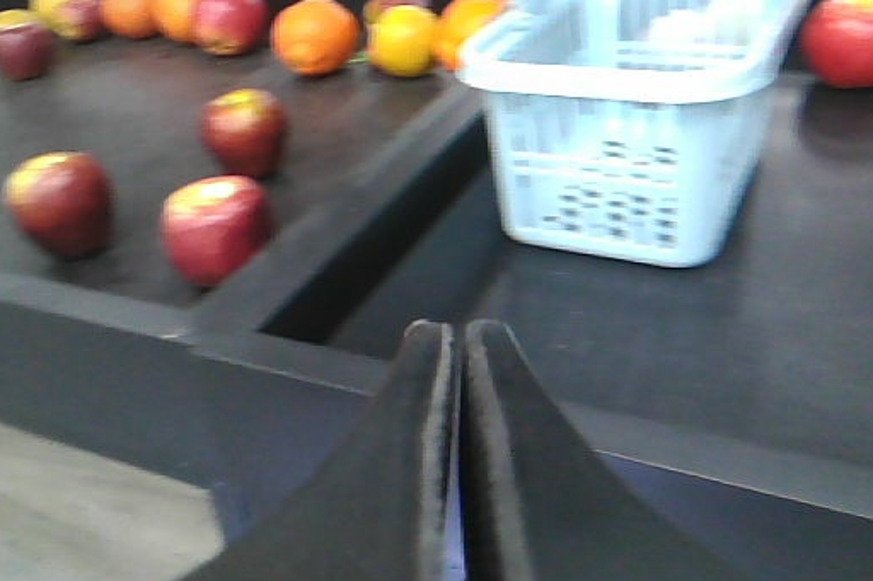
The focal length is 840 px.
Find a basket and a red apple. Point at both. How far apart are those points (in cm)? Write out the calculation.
Basket: pixel (662, 162), depth ≈ 53.5 cm
Red apple: pixel (57, 193), depth ≈ 65.9 cm
Difference across the image ≈ 43.9 cm
Depth difference = 65.9 - 53.5 = 12.4 cm
Distance = √(difference across the image² + depth difference²) = √(43.9² + 12.4²) = 45.6 cm
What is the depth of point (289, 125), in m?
0.901
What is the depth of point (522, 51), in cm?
64.4
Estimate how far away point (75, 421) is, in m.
0.541
